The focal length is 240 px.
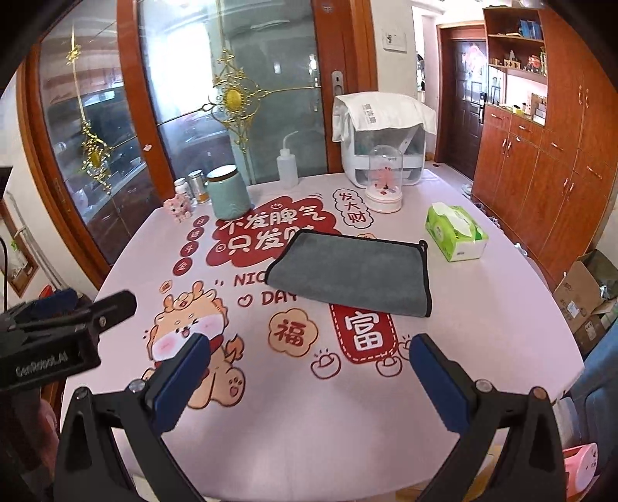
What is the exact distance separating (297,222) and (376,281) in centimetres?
27.6

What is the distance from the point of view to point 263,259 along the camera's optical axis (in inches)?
20.09

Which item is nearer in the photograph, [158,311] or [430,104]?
[158,311]

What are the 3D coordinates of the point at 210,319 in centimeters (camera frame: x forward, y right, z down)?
(40.4, -18.4, 9.9)

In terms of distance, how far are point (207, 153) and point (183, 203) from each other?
22.4cm

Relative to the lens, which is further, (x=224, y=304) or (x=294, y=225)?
(x=294, y=225)

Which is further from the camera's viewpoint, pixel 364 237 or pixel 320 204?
pixel 320 204

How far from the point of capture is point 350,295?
1.319 ft

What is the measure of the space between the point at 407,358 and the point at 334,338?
11.9 centimetres

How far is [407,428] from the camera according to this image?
23.9 cm

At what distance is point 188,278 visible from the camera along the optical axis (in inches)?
19.31

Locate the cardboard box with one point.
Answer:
(587, 290)

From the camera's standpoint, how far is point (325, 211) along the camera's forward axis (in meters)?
0.632

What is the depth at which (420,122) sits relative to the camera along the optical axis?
528 mm

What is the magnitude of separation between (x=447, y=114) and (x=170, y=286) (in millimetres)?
3607

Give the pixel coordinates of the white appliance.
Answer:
(355,160)

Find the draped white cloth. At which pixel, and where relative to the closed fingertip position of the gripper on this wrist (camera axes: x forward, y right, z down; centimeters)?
(382, 114), offset (40.4, 20.2, -45.5)

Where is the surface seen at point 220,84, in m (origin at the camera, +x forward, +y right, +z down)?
(0.577, -0.299, -0.607)

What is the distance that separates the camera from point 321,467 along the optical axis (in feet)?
0.710

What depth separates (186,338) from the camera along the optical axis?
0.375m
